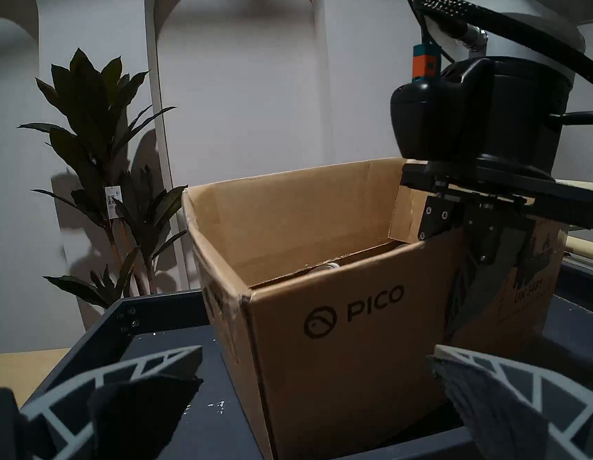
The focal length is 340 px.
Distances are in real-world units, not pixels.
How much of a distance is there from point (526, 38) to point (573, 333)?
0.38 meters

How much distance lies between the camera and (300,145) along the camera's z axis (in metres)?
1.86

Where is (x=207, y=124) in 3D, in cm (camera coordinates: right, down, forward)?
(-46.0, -54.2, 176.6)

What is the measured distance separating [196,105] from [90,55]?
1.755ft

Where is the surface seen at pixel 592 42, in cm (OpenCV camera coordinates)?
(202.0, -134.9, 188.1)

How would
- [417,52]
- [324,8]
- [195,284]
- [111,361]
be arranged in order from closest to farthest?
[417,52] → [111,361] → [324,8] → [195,284]

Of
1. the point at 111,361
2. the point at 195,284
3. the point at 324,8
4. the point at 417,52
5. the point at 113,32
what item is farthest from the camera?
the point at 195,284

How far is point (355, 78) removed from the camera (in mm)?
1663

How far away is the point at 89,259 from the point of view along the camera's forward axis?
1563 mm

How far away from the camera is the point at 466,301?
0.654ft

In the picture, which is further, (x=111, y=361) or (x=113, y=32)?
(x=113, y=32)

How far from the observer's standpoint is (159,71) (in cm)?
168.8

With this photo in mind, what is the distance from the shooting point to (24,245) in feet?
5.55

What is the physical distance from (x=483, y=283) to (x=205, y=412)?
0.890 ft

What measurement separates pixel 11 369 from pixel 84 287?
85.9 centimetres

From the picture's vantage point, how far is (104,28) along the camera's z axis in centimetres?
142.4

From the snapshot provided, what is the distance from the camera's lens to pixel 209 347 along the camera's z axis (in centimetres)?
43.5

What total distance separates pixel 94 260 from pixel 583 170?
3001 millimetres

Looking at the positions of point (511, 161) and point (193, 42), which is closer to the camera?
point (511, 161)

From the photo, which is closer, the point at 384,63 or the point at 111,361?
the point at 111,361

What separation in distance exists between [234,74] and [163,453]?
1803 millimetres

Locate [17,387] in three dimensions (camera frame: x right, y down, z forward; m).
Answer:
(-0.467, 0.251, 0.484)

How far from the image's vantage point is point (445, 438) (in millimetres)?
180
